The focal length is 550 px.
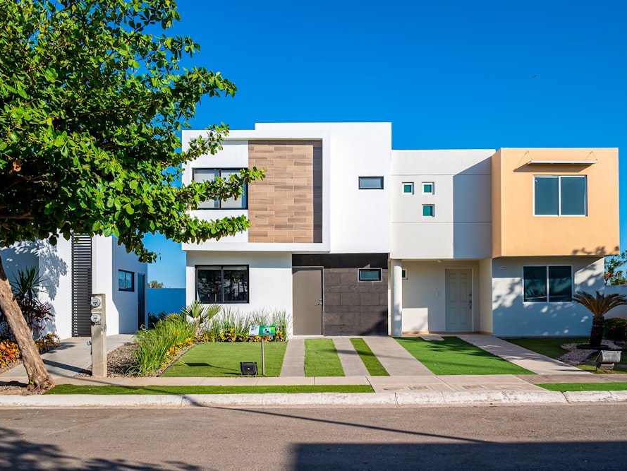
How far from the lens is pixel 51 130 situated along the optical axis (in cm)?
814

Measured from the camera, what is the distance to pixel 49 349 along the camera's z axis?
15.2 m

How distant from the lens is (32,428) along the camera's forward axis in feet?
26.4

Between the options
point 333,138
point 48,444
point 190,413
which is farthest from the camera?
point 333,138

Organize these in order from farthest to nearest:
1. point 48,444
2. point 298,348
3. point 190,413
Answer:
point 298,348
point 190,413
point 48,444

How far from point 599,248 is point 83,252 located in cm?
1668

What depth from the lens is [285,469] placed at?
6218 mm

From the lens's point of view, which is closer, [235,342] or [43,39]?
[43,39]

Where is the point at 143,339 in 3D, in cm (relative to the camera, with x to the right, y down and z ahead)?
(-386, 236, 1265)

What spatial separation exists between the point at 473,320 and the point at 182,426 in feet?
45.8

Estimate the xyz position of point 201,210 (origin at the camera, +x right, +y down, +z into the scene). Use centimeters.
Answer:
(-361, -82, 1786)

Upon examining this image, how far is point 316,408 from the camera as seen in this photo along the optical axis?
9401mm

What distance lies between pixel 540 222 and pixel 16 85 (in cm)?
1502

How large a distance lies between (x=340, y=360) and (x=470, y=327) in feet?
25.9

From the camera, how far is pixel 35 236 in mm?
13092

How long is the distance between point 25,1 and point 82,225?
3867 millimetres

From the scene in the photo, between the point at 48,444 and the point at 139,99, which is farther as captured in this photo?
the point at 139,99

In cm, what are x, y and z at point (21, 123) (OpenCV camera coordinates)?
(-422, -161, 808)

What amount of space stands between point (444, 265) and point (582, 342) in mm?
5416

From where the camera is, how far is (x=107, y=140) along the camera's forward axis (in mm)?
10242

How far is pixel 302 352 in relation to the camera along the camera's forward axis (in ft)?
49.4

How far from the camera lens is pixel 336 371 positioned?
12256 mm

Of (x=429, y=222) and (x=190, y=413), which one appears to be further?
(x=429, y=222)
